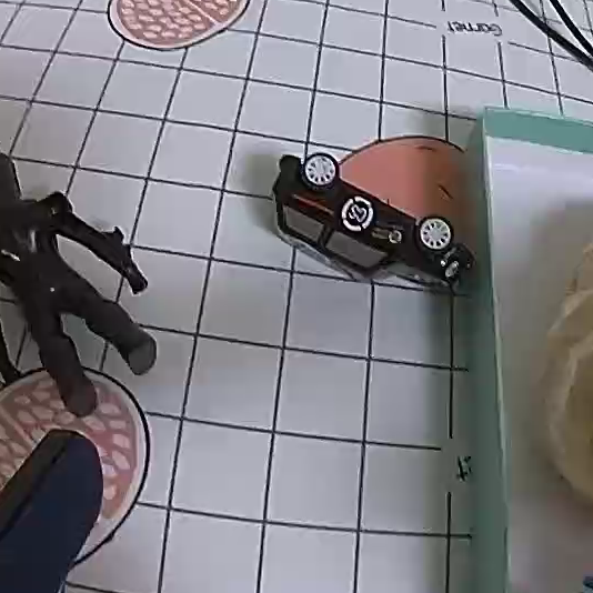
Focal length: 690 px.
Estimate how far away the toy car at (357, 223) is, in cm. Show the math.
True size ≈ 6.9 cm
Edges: (276, 179), (459, 278)
Size in pixels = √((459 − 276)² + (278 − 179)²) = 208 px
Depth = focal length × true size / size in pixels = 690 × 6.9 / 208 = 22.9 cm
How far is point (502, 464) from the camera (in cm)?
19.4
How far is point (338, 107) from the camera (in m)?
0.29
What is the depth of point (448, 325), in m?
0.24
